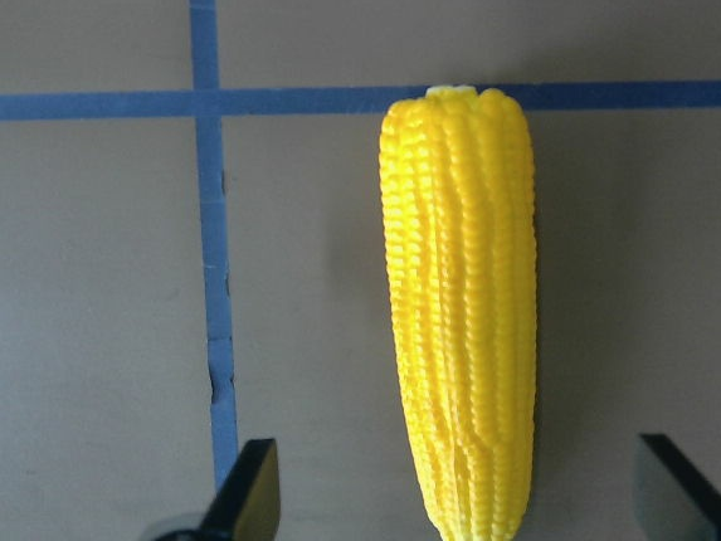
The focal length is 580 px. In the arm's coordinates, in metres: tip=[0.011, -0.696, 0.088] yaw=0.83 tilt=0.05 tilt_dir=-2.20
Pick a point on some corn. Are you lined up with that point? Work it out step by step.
Corn: at (457, 160)
Where the gripper would land: (448, 403)
Offset right in the image ≈ 0.003 m
Offset up in the image ≈ 0.080 m
Image right, in the arm's axes = (cos(yaw), sin(yaw)) = (cos(0.83), sin(0.83)) = (0.675, 0.738)
Image up, in the arm's axes = (-sin(yaw), cos(yaw)) = (-0.738, 0.675)
Move = offset right × image right + offset up × image up = 0.003 × (0.675, 0.738) + 0.080 × (-0.738, 0.675) = (-0.057, 0.056) m
Target = tip + move = (0.011, -0.696) + (-0.057, 0.056) = (-0.046, -0.640) m
Length of the move = √((-0.057)² + 0.056²) = 0.080 m
Lined up (within 0.02 m)? 0.080 ≥ 0.02, so no
